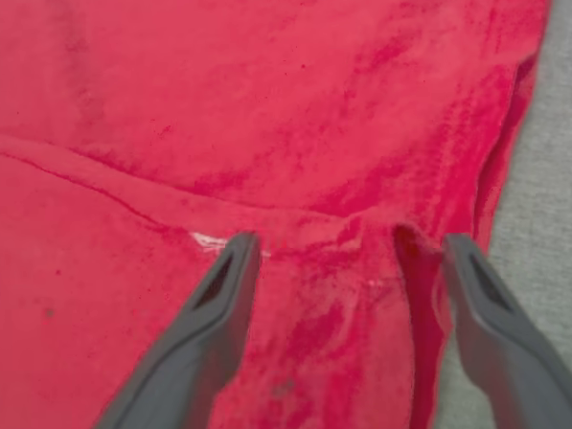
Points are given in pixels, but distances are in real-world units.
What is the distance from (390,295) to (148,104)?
0.391ft

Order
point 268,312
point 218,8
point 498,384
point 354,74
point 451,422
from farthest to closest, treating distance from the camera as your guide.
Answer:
point 218,8, point 354,74, point 268,312, point 451,422, point 498,384

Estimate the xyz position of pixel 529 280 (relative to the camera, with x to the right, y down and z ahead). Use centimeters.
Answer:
(6.8, 1.8, 12.3)

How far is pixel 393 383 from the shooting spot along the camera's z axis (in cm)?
12.0

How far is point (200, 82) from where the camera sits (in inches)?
7.31

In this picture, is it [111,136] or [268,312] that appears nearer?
[268,312]

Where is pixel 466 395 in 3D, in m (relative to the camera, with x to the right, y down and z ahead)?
(0.047, 0.048, 0.117)

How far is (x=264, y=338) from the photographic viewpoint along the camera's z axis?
13.4 centimetres

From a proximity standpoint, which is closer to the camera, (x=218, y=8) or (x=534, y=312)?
(x=534, y=312)

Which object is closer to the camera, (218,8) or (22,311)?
(22,311)

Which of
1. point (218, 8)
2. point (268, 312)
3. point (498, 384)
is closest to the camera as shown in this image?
point (498, 384)

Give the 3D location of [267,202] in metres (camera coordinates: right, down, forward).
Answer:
(-0.006, -0.004, 0.153)

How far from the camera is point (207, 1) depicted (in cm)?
20.5

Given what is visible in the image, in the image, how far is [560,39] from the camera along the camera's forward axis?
15.5 cm

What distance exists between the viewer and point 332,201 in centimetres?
14.7

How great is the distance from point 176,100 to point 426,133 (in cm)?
9.6

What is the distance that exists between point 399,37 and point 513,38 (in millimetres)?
40

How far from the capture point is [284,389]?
12.8cm

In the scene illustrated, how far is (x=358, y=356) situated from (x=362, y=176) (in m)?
0.055

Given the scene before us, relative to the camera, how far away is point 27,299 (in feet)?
0.527

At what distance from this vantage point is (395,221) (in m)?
0.135

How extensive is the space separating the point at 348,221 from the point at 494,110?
0.194ft

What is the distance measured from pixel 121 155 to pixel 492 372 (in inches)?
5.83
